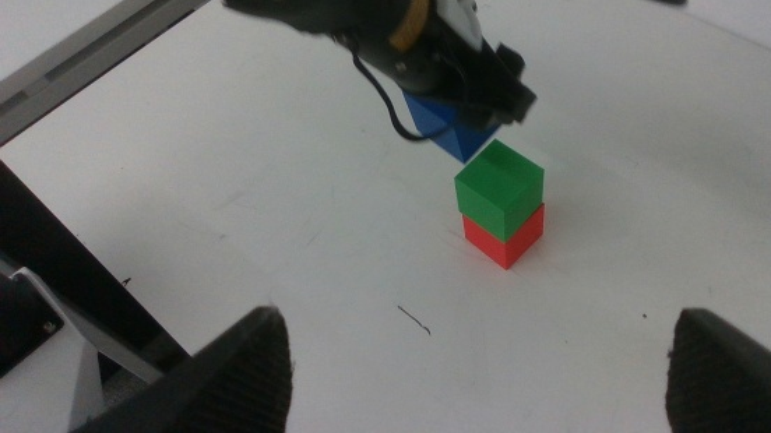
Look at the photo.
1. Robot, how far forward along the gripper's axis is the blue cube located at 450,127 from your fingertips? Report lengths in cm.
29.5 centimeters
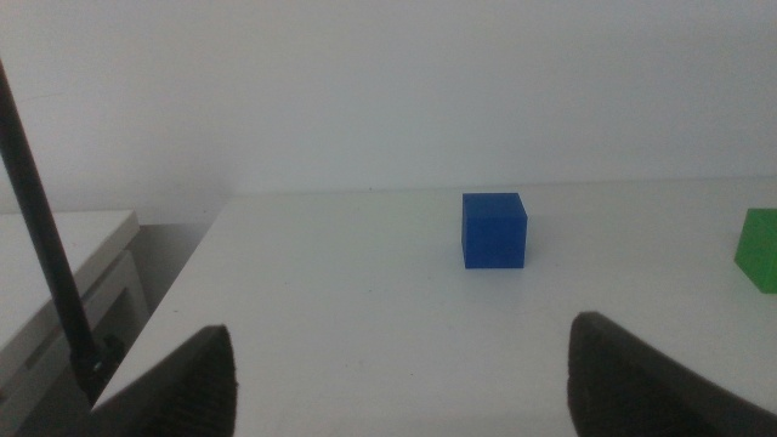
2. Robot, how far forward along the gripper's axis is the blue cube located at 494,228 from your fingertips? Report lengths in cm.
32.7 centimeters
